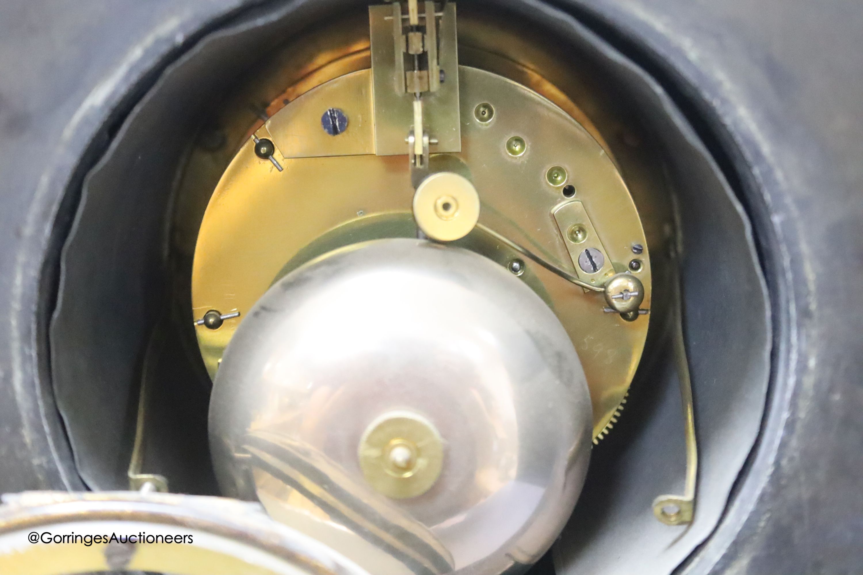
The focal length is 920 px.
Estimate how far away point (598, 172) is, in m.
0.176
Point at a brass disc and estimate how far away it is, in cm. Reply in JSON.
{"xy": [381, 208], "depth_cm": 17.8}
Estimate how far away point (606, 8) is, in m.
0.138
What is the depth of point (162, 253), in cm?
19.2
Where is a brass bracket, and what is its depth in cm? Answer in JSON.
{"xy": [687, 500], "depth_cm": 15.4}
